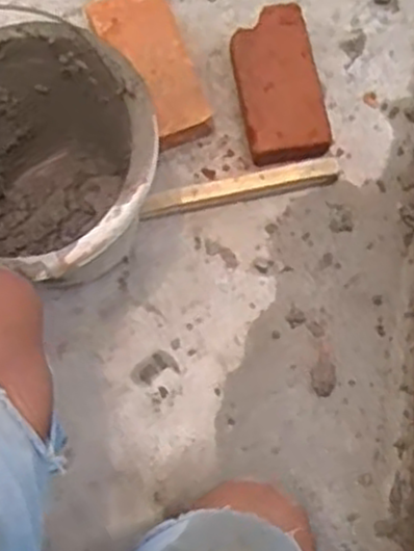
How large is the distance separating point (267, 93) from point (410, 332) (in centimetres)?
31.3

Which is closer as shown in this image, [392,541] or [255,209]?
[392,541]

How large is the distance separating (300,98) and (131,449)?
0.436 m

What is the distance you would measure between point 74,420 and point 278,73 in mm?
453

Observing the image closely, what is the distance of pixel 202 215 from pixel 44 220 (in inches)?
6.77

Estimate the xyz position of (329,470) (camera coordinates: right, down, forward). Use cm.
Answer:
(12.4, 19.7, 80.1)

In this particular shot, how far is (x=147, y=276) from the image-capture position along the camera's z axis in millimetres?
885

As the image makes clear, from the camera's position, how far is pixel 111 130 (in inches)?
35.67

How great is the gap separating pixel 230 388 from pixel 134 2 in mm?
458

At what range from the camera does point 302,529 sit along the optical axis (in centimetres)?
66.7

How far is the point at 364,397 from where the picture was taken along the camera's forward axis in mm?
831

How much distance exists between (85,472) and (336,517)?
0.254 meters

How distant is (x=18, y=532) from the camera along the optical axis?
0.548m

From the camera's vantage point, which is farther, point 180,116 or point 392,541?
point 180,116

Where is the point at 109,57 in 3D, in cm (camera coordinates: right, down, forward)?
(-8.8, -19.5, 75.3)

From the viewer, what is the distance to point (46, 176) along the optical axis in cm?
90.8

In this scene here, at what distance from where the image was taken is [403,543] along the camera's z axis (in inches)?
30.56

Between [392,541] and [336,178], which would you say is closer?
[392,541]

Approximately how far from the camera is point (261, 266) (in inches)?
34.97

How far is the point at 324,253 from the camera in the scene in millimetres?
890

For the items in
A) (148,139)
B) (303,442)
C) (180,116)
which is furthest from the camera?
(180,116)

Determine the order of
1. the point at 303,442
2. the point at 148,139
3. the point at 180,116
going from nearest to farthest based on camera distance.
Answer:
the point at 148,139 → the point at 303,442 → the point at 180,116

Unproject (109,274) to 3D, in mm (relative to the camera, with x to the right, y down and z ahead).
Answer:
(-105, 0, 881)
